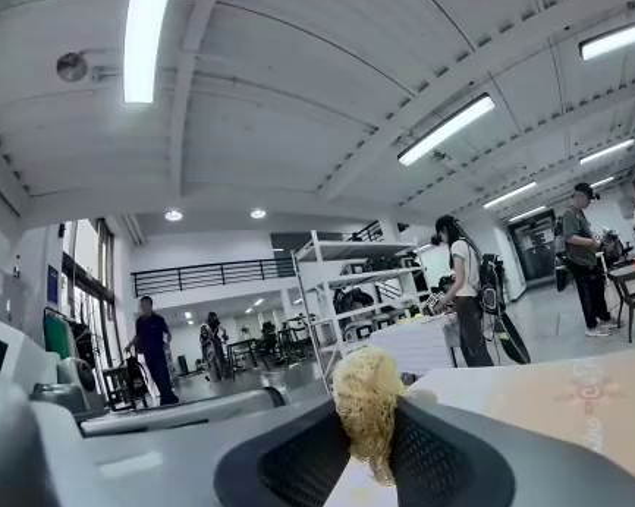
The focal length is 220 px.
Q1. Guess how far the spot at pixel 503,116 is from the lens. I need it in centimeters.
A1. 205.7

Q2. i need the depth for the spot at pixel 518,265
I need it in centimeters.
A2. 370.0

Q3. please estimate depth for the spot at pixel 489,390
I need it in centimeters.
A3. 29.3

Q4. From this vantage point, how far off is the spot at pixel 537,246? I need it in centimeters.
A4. 338.7

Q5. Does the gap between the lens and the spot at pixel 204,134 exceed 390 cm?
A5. No

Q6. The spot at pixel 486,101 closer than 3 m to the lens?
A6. Yes

